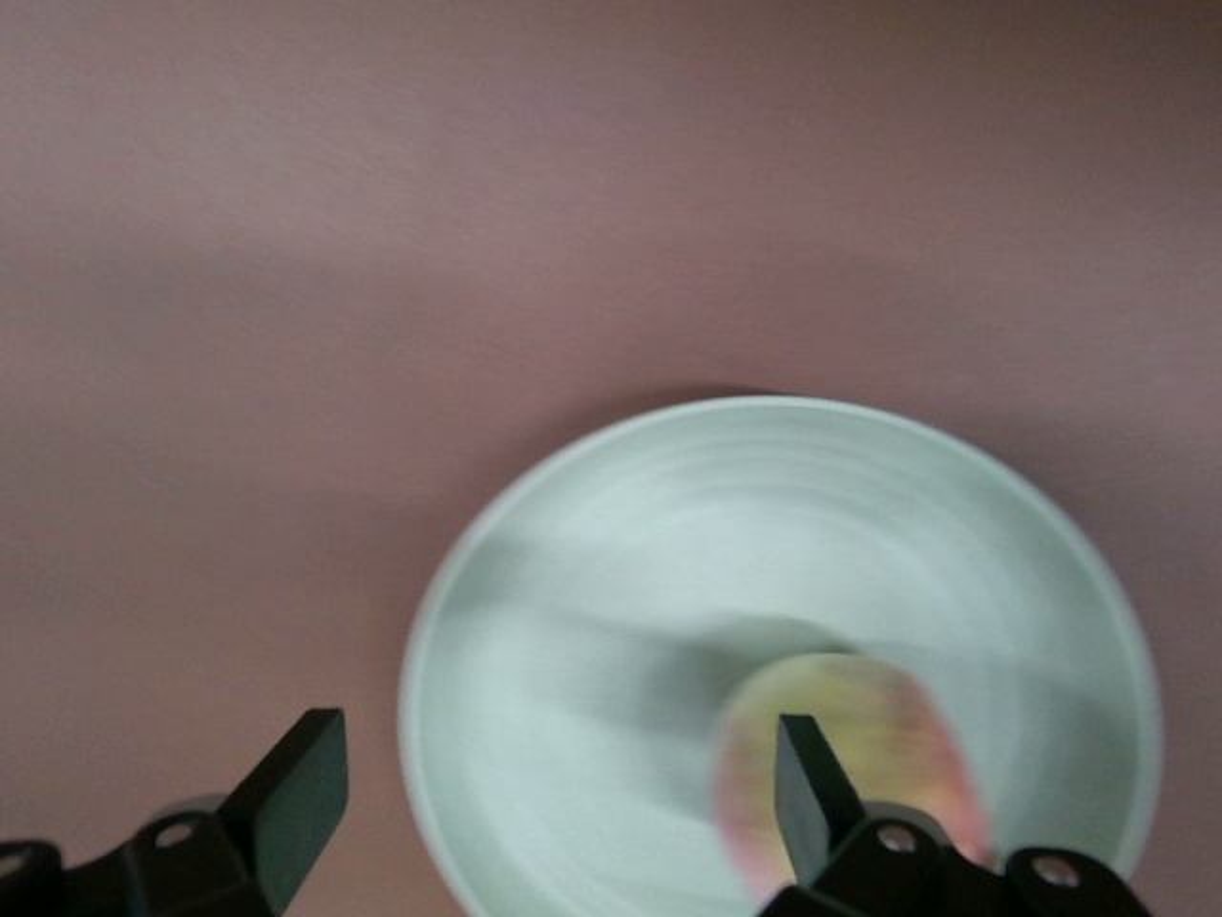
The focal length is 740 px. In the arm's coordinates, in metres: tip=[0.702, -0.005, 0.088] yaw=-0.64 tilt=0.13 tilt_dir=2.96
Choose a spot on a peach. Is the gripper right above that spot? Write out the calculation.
Peach: at (871, 736)
Spot straight below the gripper: (608, 600)
Error right in the picture ≈ 0.072 m
Error up in the picture ≈ -0.013 m
Picture right, in the arm's axes = (cos(yaw), sin(yaw)) = (cos(-0.64), sin(-0.64)) = (0.802, -0.597)
Picture up, in the arm's axes = (-sin(yaw), cos(yaw)) = (0.597, 0.802)
Move = error right × picture right + error up × picture up = 0.072 × (0.802, -0.597) + (-0.013) × (0.597, 0.802) = (0.050, -0.053) m
New position = tip + move = (0.702, -0.005) + (0.050, -0.053) = (0.752, -0.058) m
Distance to move = √(0.050² + (-0.053)²) = 0.073 m
Lined up (within 0.02 m)? 0.073 ≥ 0.02, so no
